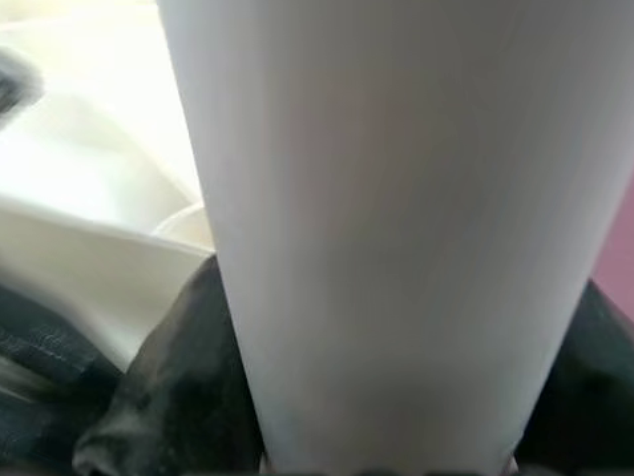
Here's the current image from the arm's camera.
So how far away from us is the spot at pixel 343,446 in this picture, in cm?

I'd estimate 6.4cm.

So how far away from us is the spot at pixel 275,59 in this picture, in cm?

I'd estimate 5.4cm.

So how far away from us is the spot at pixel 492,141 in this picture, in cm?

I'd estimate 5.5cm.

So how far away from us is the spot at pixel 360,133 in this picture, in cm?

I'd estimate 5.6cm.

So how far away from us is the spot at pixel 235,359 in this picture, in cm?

I'd estimate 6.3cm.

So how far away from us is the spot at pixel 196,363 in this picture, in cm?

I'd estimate 6.1cm.

